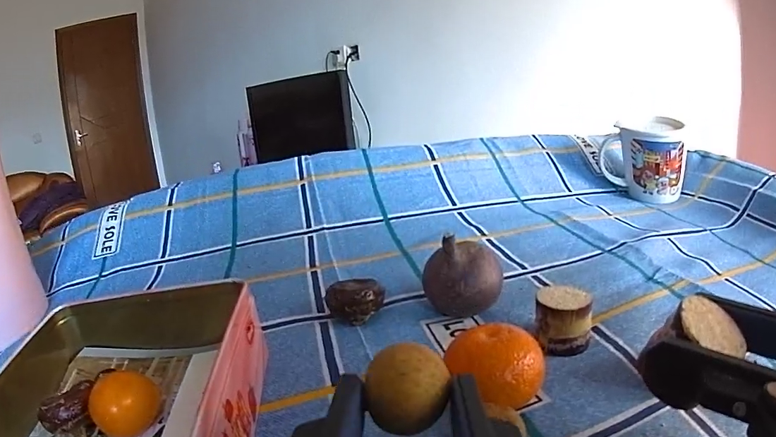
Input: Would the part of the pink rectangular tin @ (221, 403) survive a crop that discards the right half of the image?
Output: yes
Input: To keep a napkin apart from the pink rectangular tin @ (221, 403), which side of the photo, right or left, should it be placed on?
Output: right
